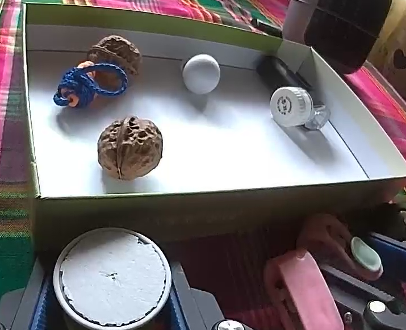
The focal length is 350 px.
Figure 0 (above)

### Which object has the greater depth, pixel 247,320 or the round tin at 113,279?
pixel 247,320

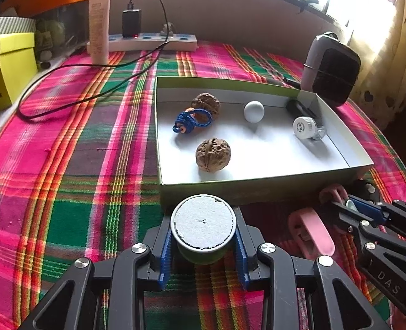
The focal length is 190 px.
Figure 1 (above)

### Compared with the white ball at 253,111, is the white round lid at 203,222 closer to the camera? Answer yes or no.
yes

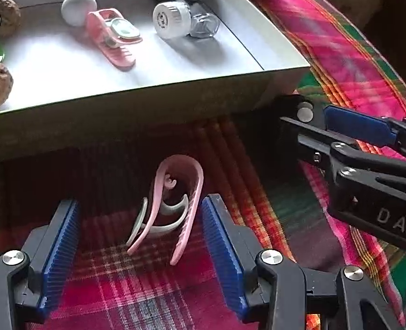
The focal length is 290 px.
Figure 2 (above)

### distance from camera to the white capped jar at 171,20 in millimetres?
182 millimeters

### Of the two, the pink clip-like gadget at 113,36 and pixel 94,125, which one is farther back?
the pink clip-like gadget at 113,36

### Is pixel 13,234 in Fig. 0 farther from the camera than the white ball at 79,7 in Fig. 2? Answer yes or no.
no

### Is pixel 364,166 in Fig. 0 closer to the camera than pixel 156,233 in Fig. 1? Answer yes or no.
no

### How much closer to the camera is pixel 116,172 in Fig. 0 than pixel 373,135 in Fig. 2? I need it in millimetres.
32 millimeters

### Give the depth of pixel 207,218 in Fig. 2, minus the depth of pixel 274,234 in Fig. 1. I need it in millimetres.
-21 millimeters

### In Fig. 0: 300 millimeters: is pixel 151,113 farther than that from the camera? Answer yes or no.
no

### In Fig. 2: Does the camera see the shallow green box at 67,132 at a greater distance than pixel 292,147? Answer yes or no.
no

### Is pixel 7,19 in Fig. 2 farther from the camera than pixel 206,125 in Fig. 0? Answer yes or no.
no

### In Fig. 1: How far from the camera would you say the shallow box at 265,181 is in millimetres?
125 millimeters

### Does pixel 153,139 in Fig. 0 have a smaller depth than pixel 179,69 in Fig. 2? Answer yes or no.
yes

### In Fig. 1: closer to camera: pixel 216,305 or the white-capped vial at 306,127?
pixel 216,305

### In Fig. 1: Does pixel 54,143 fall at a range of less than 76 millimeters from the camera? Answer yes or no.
no

